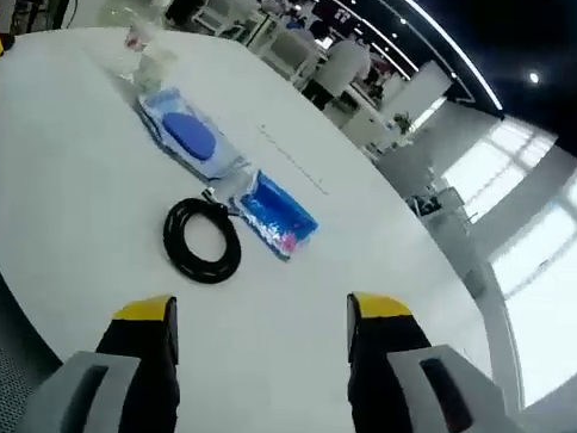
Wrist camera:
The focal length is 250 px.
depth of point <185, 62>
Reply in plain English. From where the picture was taken, point <185, 62> is about 21.3 inches away.
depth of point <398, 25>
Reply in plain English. From where the picture was taken, point <398, 25> is about 144.0 inches away.
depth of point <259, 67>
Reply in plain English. From where the picture was taken, point <259, 67> is about 37.1 inches away.
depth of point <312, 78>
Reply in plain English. From where the picture was taken, point <312, 78> is about 99.0 inches away.
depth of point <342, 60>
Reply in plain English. From where the picture was taken, point <342, 60> is about 89.9 inches away.
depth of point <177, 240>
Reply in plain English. From where the picture was taken, point <177, 240> is about 10.2 inches away.
